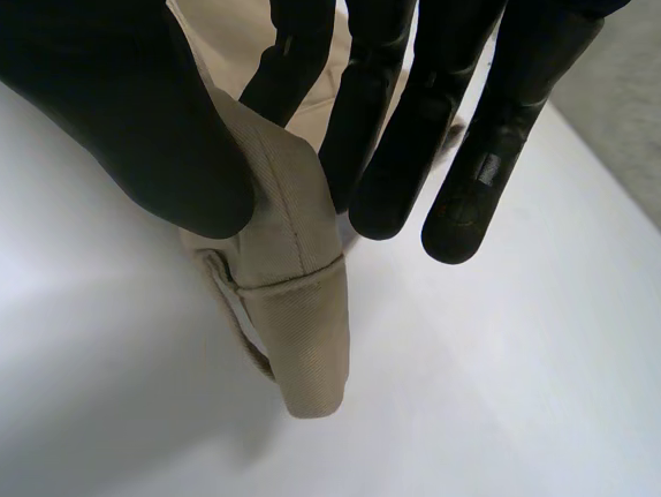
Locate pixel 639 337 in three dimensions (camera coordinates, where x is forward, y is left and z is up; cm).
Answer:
(43.7, -29.3, -8.4)

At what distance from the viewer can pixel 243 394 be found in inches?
7.93

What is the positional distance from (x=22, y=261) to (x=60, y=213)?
0.091 feet

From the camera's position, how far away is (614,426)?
0.337 metres

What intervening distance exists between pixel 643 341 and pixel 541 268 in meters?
0.133

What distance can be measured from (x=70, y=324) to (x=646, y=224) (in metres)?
0.721

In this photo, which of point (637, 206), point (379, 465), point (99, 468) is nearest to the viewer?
point (99, 468)

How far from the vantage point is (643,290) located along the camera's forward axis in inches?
19.80

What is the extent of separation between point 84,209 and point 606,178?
0.683m

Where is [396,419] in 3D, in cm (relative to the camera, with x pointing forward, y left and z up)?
(23.8, -3.4, -8.9)

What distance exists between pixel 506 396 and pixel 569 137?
517mm

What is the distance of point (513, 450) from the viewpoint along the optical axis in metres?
0.269

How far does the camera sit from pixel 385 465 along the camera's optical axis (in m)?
0.224

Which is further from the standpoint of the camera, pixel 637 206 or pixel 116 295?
pixel 637 206

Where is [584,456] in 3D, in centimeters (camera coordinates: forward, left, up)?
(30.0, -16.6, -13.6)

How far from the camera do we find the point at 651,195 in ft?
2.142

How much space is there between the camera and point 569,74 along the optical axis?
2.245ft

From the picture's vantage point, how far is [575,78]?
26.80 inches

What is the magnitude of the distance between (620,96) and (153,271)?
2.282 feet

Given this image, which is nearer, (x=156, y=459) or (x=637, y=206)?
(x=156, y=459)

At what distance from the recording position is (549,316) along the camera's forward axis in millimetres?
368

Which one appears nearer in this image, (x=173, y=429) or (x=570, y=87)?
(x=173, y=429)

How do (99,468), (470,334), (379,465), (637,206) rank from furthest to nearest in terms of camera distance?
(637,206) > (470,334) > (379,465) > (99,468)
